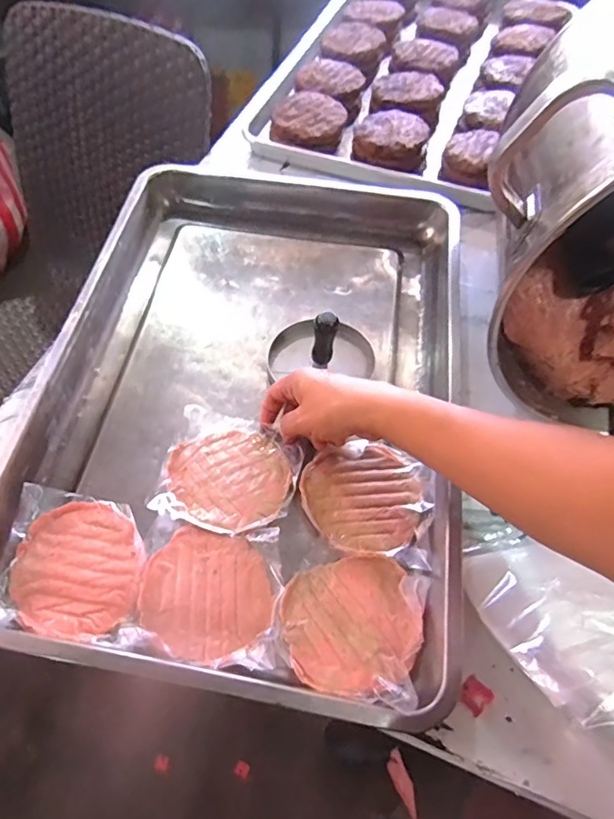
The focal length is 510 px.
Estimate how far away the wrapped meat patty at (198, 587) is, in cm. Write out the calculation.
Opposite edges: (205, 530), (205, 666)
Physical size ~ 11.0 cm
Size in pixels = 666 - 530 = 136 px
Distance from the camera = focal length * physical size / size in pixels = 510 * 11.0 / 136 = 41.2 cm
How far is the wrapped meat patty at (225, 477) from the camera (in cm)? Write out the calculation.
Opposite edges: (167, 457), (292, 496)
Physical size ~ 12.1 cm
Size in pixels = sqrt((292 - 167)**2 + (496 - 457)**2) = 131 px
Distance from the camera = focal length * physical size / size in pixels = 510 * 12.1 / 131 = 47.1 cm
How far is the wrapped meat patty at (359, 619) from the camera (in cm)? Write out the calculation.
Opposite edges: (279, 626), (423, 626)
Physical size ~ 11.2 cm
Size in pixels = 423 - 279 = 144 px
Distance from the camera = focal length * physical size / size in pixels = 510 * 11.2 / 144 = 39.7 cm
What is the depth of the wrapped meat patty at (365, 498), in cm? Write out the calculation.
Opposite edges: (301, 502), (433, 502)
Physical size ~ 11.7 cm
Size in pixels = 433 - 301 = 132 px
Distance from the camera = focal length * physical size / size in pixels = 510 * 11.7 / 132 = 45.2 cm
